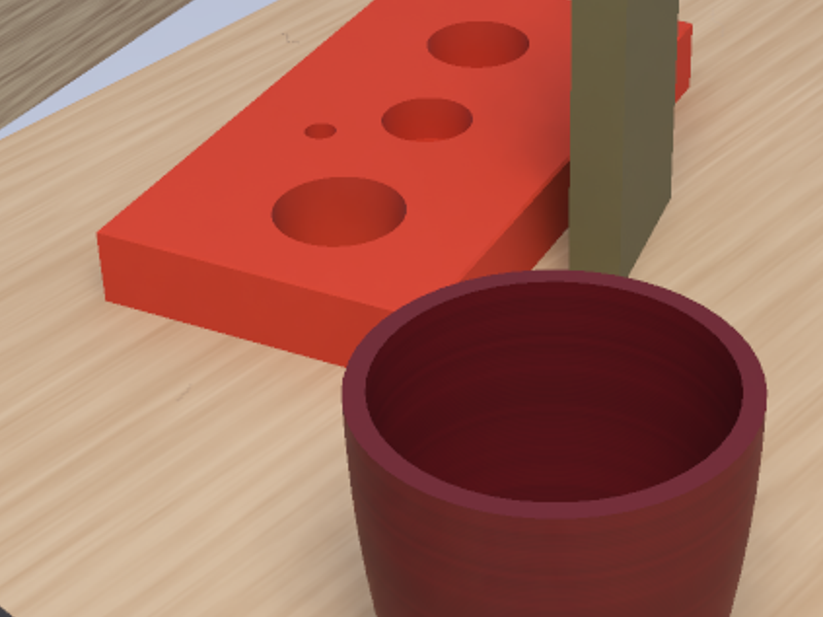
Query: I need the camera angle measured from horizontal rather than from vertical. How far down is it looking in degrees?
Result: 34
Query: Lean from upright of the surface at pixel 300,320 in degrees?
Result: 0
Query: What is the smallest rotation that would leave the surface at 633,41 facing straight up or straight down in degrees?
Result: 90
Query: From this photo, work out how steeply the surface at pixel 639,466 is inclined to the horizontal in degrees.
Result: 83
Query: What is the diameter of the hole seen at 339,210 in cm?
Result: 2
